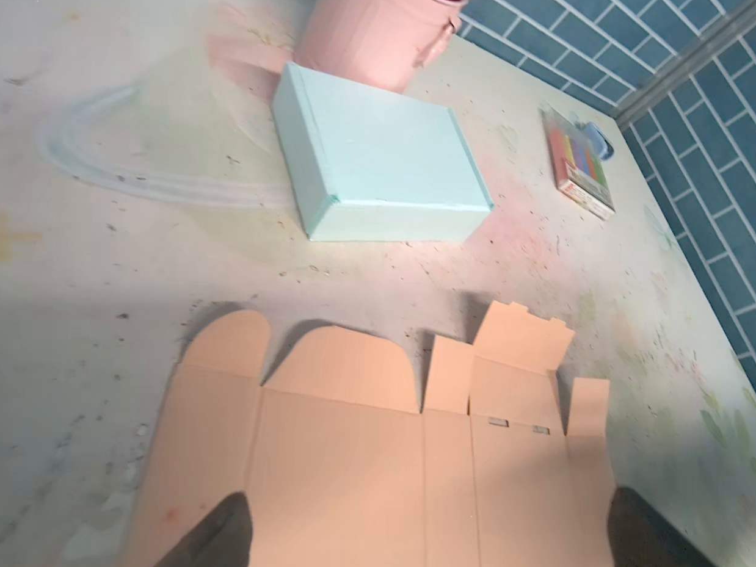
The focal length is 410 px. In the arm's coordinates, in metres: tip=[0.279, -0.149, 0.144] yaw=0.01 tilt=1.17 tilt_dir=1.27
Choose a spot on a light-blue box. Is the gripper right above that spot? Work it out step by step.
Light-blue box: pixel (388, 182)
Going straight down, the gripper lands at: (246, 544)
Gap right in the picture ≈ 0.035 m
Gap up in the picture ≈ 0.196 m
Picture right, in the arm's axes = (cos(yaw), sin(yaw)) = (cos(0.01), sin(0.01)) = (1.000, 0.010)
Picture up, in the arm's axes = (-sin(yaw), cos(yaw)) = (-0.010, 1.000)
Move = gap right × picture right + gap up × picture up = 0.035 × (1.000, 0.010) + 0.196 × (-0.010, 1.000) = (0.033, 0.196) m
Target = tip + move = (0.279, -0.149) + (0.033, 0.196) = (0.312, 0.047) m
Length of the move = √(0.033² + 0.196²) = 0.199 m
Lined up (within 0.02 m)? 0.199 ≥ 0.02, so no
